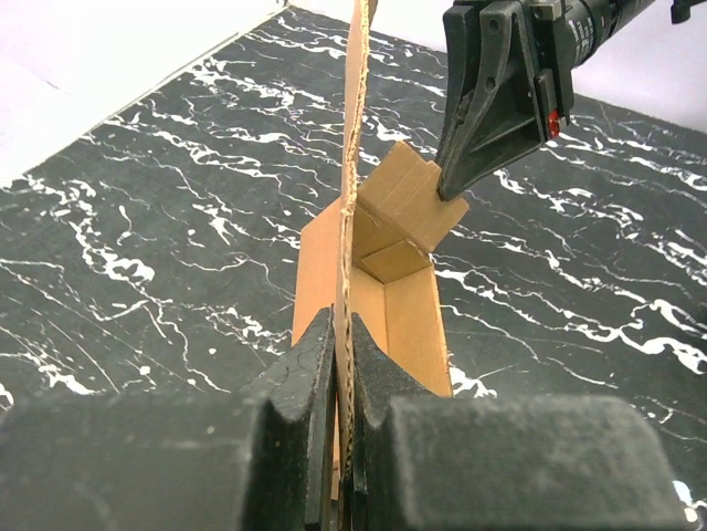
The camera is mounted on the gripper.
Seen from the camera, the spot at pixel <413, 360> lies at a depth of 28.9 cm.
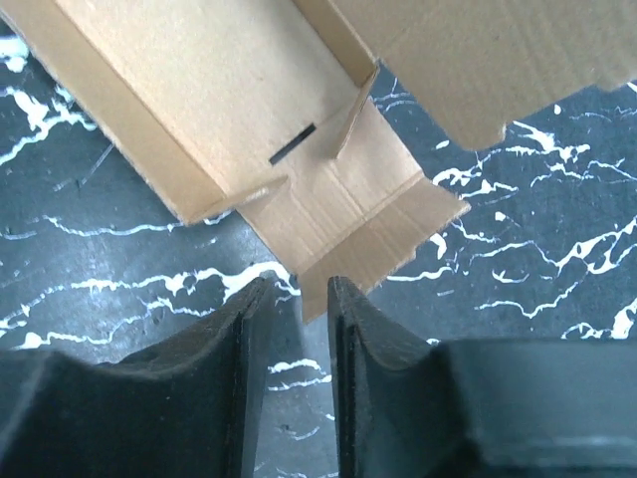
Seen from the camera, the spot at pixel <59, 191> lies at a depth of 19.1 cm.
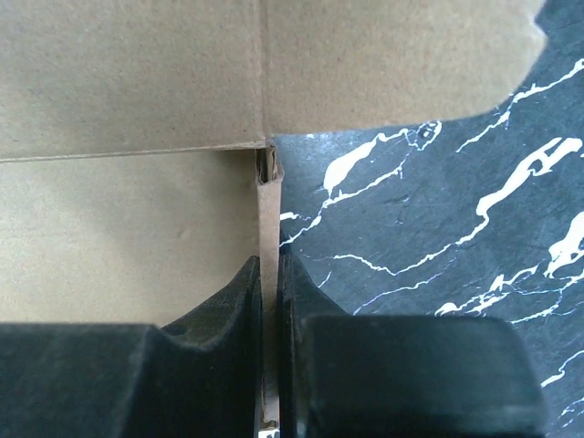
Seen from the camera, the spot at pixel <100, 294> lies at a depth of 15.0 cm.
